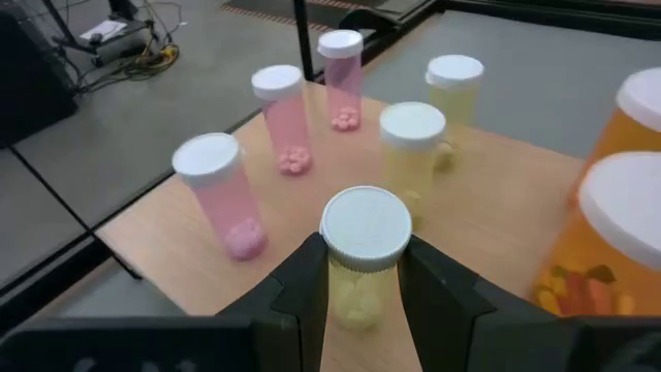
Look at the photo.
Q: Which has the larger distance to the camera, the point at 285,26 or the point at 166,79?
A: The point at 285,26.
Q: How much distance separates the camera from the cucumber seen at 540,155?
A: Not found.
Q: Give a pixel on a white cap, and its distance along the optical axis in centimetres.
A: 364,224, 9 centimeters
